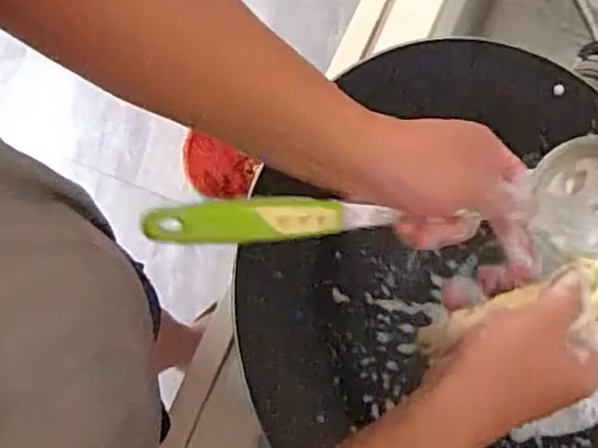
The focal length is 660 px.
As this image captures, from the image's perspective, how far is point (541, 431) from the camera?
0.601 meters

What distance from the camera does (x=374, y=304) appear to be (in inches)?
24.17

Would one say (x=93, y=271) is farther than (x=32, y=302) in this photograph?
Yes

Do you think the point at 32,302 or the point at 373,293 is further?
the point at 373,293

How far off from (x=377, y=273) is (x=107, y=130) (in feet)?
3.284

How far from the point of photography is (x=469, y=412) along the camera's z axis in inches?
14.15

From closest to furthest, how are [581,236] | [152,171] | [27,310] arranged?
[27,310] → [581,236] → [152,171]

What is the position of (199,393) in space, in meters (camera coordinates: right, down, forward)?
(-0.085, 0.146, 0.571)

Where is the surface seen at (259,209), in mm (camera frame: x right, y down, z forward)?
(-23, -8, 390)

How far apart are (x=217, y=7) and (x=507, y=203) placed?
0.220 m

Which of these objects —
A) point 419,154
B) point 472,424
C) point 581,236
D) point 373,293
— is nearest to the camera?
point 472,424

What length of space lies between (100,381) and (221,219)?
0.359 ft

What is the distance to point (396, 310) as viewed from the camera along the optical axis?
62.5cm

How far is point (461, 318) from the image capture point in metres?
0.410

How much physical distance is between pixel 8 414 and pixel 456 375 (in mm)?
229

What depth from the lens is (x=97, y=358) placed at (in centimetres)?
36.0

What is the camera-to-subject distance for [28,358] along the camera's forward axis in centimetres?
31.5

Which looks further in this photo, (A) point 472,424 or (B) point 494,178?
(B) point 494,178

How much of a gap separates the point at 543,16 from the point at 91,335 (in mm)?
768

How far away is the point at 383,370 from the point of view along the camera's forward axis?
0.600 m

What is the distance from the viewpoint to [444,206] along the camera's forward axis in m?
0.405

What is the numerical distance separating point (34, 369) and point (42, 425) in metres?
0.026

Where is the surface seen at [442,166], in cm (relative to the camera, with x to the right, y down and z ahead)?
(8.8, -3.5, 40.0)
